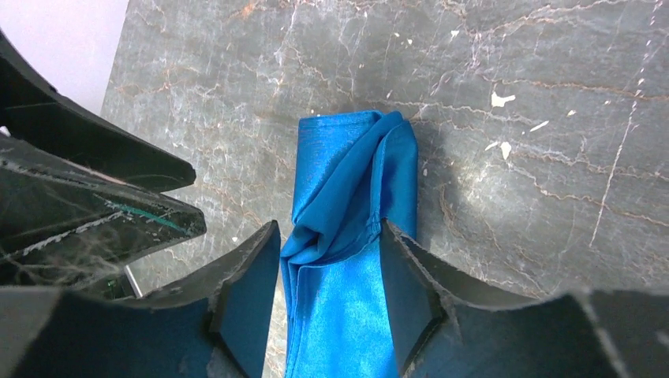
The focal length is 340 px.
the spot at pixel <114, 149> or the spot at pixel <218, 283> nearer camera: the spot at pixel <218, 283>
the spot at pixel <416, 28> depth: 7.8 inches
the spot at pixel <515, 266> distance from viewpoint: 6.4 inches
